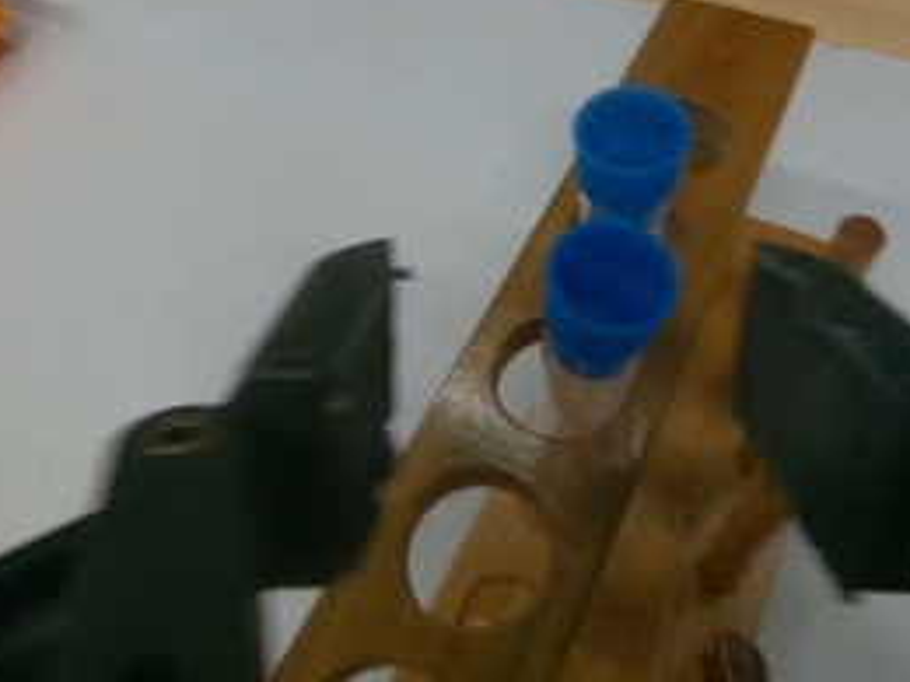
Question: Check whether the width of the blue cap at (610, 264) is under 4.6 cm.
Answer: Yes.

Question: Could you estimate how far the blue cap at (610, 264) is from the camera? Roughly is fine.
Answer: The range from the camera to the blue cap at (610, 264) is 10 cm.

